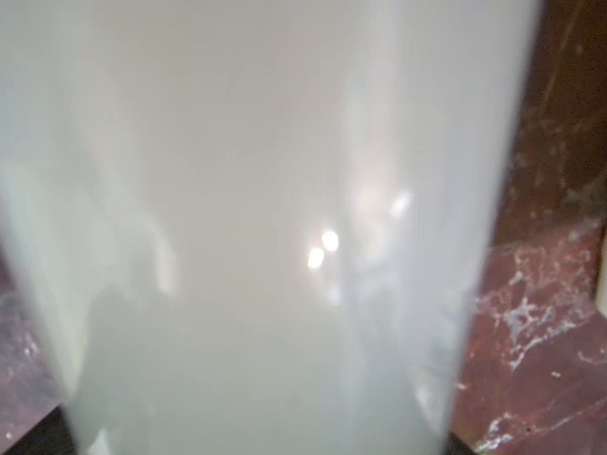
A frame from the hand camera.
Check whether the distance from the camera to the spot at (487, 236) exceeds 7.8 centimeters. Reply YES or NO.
YES
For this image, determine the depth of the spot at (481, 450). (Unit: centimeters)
The spot at (481, 450) sits about 17.3 centimeters away.
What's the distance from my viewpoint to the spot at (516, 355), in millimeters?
It's roughly 154 millimeters from the lens.
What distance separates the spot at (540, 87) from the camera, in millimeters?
Maybe 112 millimeters.
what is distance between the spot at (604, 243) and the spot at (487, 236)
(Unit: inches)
Just about 2.1 inches.
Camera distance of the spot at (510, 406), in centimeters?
The camera is 16.7 centimeters from the spot at (510, 406).
